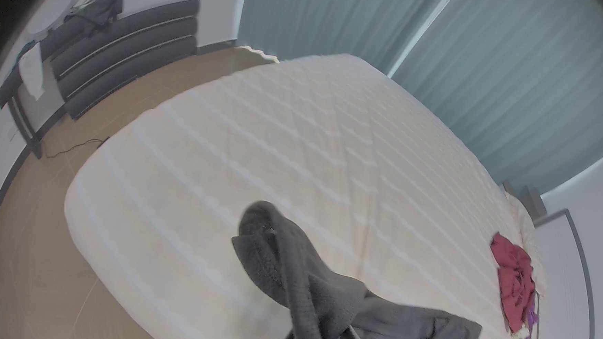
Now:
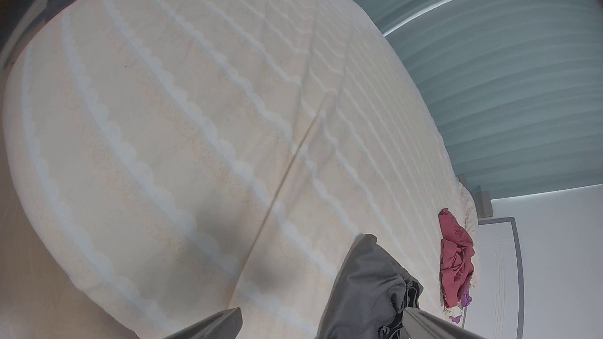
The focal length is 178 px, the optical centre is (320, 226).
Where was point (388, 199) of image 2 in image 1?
[437, 262]
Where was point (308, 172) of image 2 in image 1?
[373, 275]
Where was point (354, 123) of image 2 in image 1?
[397, 208]
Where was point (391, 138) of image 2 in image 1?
[430, 199]
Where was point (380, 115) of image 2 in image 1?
[415, 182]
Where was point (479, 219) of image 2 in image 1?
[535, 222]
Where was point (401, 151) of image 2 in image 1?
[441, 206]
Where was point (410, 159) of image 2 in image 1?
[451, 207]
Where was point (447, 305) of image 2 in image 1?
[512, 331]
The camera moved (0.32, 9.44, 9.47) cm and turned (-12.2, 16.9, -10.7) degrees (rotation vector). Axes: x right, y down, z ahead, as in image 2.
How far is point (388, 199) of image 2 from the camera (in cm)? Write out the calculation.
Match in image 1: (437, 262)
Lens distortion: too large to triangulate
Depth ≈ 35.6 cm
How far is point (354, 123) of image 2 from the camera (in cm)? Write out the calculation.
Match in image 1: (397, 208)
Lens distortion: too large to triangulate
Depth ≈ 30.9 cm
